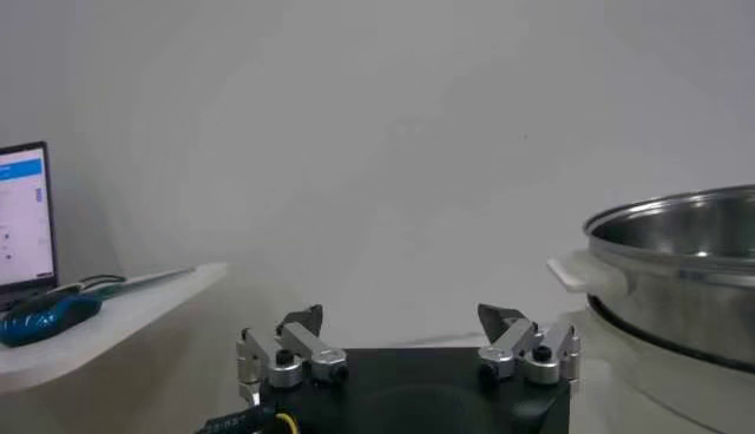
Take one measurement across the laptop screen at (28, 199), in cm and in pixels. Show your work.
Actual span ≈ 24.6 cm
Endpoints: (28, 143), (28, 289)
Apparent span = 289 - 143 = 146 px
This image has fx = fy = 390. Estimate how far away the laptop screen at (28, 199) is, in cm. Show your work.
Distance = focal length · actual span / apparent span = 390 · 24.6 / 146 = 65.7 cm
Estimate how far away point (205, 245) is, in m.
0.712
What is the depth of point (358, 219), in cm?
67.7
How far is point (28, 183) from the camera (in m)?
0.644
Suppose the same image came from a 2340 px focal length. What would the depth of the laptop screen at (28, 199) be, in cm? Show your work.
Distance = focal length · actual span / apparent span = 2340 · 24.6 / 146 = 394.3 cm
